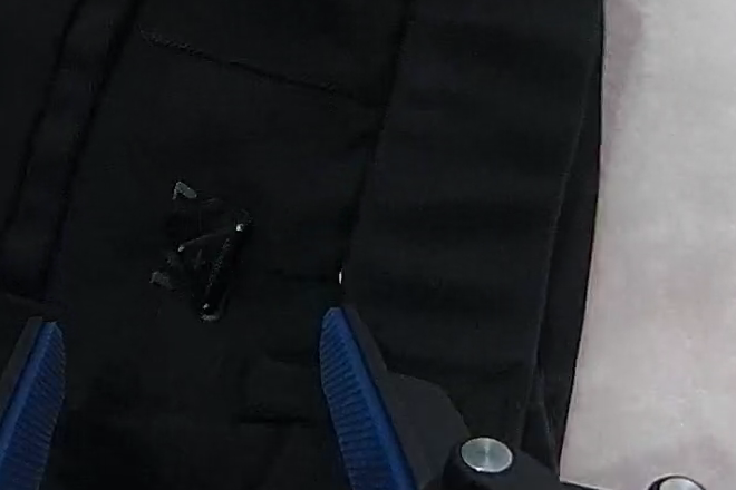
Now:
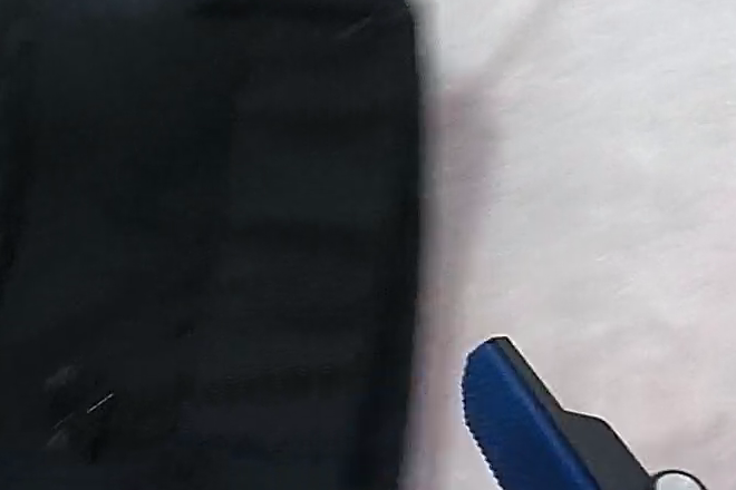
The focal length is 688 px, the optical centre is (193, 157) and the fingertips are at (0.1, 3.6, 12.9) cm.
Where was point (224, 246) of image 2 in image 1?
[416, 49]
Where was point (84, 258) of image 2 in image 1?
[221, 51]
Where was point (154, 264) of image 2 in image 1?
[314, 66]
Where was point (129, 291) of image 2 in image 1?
[279, 95]
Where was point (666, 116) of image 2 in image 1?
out of view
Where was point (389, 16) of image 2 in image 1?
out of view
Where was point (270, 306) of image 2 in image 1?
[458, 128]
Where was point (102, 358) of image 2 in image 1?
[238, 173]
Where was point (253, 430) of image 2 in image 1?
[436, 275]
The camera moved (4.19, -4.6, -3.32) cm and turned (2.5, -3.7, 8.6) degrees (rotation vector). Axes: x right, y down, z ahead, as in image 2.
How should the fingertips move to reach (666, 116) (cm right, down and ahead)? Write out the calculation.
In image 1: out of view, so can't triangulate
Depth by eye ≈ 17.4 cm
Right of the camera ≈ 14.5 cm
Down from the camera ≈ -1.3 cm
From the fingertips = (right, down, depth) - fingertips = (14.5, -1.3, 17.4) - (0.1, 3.6, 12.9) = (14.4, -4.9, 4.5) cm
If I closed now, would that point be between the fingertips? no
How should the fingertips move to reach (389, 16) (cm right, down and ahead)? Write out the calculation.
In image 1: out of view, so can't triangulate
Depth by eye ≈ 17.0 cm
Right of the camera ≈ 5.1 cm
Down from the camera ≈ -3.7 cm
From the fingertips = (right, down, depth) - fingertips = (5.1, -3.7, 17.0) - (0.1, 3.6, 12.9) = (5.0, -7.3, 4.1) cm
If I closed now, would that point be between the fingertips? no
